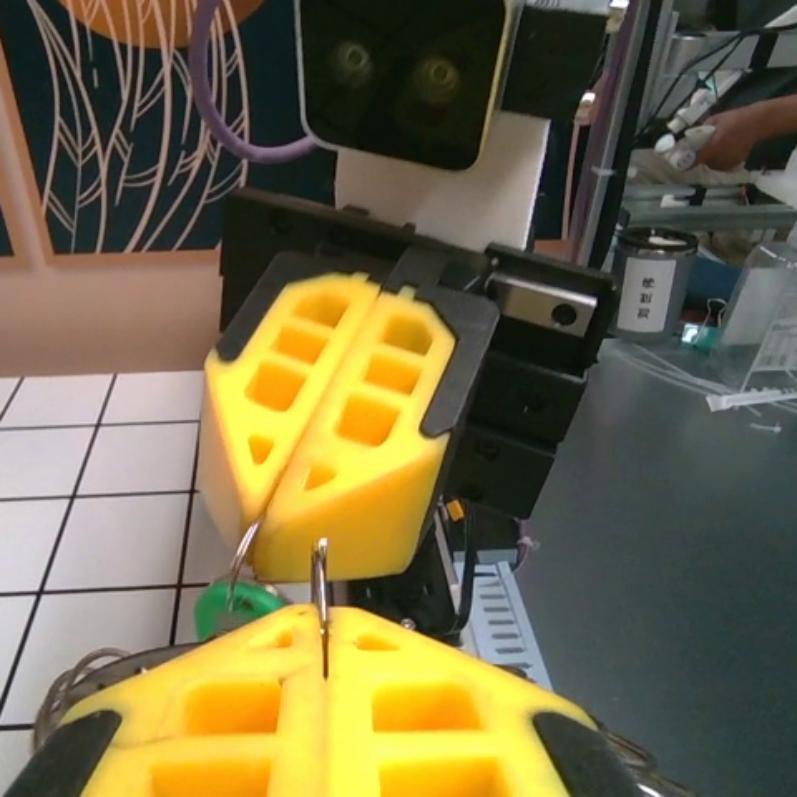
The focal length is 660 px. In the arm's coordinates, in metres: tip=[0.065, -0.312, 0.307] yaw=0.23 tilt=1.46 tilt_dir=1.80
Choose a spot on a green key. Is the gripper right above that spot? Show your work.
Green key: at (256, 598)
Where the gripper would land: below the image
Gap right in the image ≈ -0.011 m
Gap up in the image ≈ 0.017 m
Image right, in the arm's axes = (cos(yaw), sin(yaw)) = (cos(0.23), sin(0.23)) = (0.974, 0.228)
Image up, in the arm's axes = (-sin(yaw), cos(yaw)) = (-0.228, 0.974)
Move = gap right × image right + gap up × image up = -0.011 × (0.974, 0.228) + 0.017 × (-0.228, 0.974) = (-0.015, 0.014) m
New position = tip + move = (0.065, -0.312) + (-0.015, 0.014) = (0.050, -0.298) m
Distance to move = √((-0.015)² + 0.014²) = 0.021 m
Lined up (within 0.02 m)? 0.021 ≥ 0.02, so no
